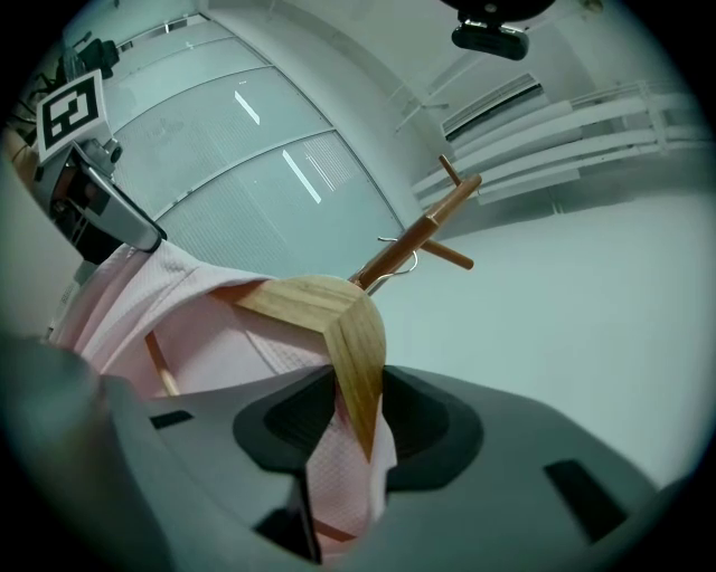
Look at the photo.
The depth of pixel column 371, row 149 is 1.116 metres.
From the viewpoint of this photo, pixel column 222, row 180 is 0.707 metres away.
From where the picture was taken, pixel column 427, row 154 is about 1.370 metres away.
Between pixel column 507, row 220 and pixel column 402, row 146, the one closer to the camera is pixel column 507, row 220.
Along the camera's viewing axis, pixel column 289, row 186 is 0.887 metres out.
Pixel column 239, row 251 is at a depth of 0.784 metres.
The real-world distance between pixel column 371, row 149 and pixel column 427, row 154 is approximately 0.673 metres.
